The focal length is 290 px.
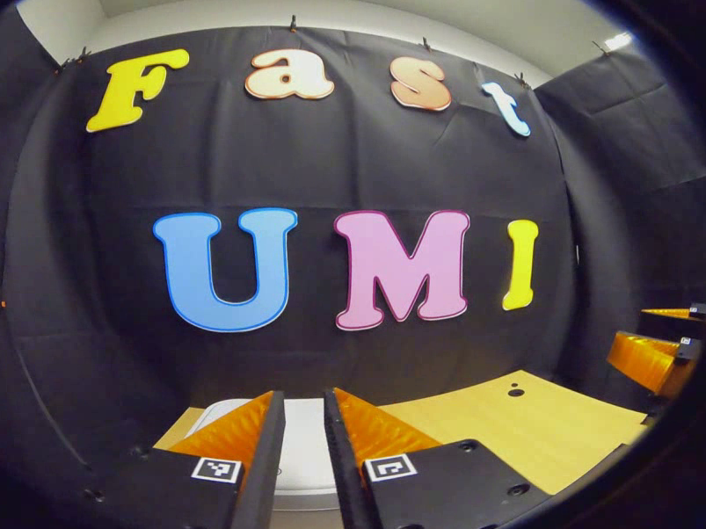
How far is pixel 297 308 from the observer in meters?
0.64

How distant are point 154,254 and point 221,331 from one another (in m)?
0.27

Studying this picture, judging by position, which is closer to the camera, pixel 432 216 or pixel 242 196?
pixel 242 196

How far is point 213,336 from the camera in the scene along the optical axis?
60.1cm

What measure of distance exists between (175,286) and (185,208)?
206mm

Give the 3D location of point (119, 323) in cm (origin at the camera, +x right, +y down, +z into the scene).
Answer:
(-60.3, 19.2, 53.5)

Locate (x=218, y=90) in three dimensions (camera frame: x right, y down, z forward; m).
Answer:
(-0.314, -0.499, 0.513)

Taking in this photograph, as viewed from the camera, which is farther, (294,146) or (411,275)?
(411,275)

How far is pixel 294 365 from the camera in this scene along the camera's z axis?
0.66 metres

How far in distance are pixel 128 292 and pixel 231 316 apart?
11.25 inches

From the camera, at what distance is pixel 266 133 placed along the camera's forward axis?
22.29 inches

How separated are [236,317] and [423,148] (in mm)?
661

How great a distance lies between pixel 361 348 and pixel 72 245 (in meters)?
0.82

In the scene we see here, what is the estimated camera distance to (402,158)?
0.65 metres

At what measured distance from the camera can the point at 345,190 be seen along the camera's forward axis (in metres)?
0.62

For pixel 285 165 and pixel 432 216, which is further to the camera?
pixel 432 216

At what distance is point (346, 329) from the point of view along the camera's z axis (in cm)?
67.0

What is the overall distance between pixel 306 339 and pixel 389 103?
2.371 ft

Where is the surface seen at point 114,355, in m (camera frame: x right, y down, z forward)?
(-0.633, 0.302, 0.524)

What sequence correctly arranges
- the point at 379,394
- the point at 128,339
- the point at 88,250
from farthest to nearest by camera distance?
the point at 379,394 → the point at 128,339 → the point at 88,250

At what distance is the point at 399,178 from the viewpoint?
2.134 ft

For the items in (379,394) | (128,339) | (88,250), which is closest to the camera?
(88,250)

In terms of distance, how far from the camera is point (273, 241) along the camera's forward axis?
59.3 cm
